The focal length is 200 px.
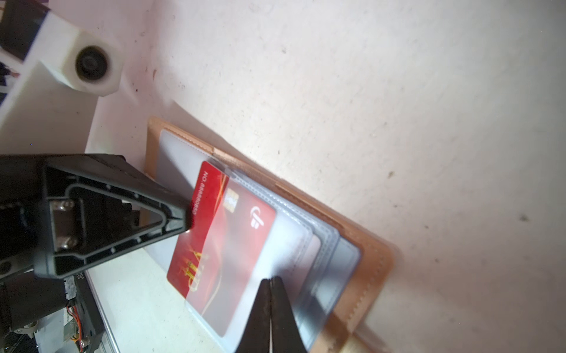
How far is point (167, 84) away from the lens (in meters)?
0.141

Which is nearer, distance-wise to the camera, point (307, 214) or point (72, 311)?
point (307, 214)

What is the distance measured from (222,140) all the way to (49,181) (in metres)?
0.100

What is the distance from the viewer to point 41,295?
26.5 cm

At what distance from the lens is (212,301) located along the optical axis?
123 mm

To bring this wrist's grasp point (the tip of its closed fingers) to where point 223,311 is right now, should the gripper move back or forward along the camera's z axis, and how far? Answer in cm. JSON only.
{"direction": "forward", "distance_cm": 2.4}

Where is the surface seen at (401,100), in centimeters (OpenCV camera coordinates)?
(4.6, -2.5, 7.0)

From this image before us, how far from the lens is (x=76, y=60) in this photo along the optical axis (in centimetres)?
11.4

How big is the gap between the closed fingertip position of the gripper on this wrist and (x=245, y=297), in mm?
24

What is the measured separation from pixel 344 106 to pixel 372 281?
0.224ft

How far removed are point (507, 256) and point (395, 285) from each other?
0.034 meters

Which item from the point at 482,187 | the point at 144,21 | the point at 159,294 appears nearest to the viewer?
the point at 482,187

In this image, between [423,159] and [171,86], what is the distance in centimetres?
15.1

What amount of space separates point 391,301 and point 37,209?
0.188 metres

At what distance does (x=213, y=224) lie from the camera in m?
0.118

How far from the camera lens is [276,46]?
0.092 metres

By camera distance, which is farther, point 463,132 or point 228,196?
point 228,196

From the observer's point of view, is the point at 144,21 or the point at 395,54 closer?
the point at 395,54

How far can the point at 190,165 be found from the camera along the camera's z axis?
0.428ft

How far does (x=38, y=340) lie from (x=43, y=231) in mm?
798

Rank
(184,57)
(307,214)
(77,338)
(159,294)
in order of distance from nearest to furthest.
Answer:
(307,214) < (184,57) < (159,294) < (77,338)

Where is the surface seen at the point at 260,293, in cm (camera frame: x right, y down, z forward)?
(-0.5, 4.5, 8.1)

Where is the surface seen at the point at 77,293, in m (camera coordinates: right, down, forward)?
(-0.280, 0.158, 0.283)

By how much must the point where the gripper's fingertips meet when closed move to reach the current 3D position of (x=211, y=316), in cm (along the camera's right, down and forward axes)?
(-3.7, 3.2, 3.0)

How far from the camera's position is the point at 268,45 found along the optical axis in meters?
0.094

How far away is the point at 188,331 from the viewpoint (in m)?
0.158

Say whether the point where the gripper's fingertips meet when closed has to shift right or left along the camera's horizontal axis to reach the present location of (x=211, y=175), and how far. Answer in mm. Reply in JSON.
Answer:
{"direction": "left", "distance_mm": 34}
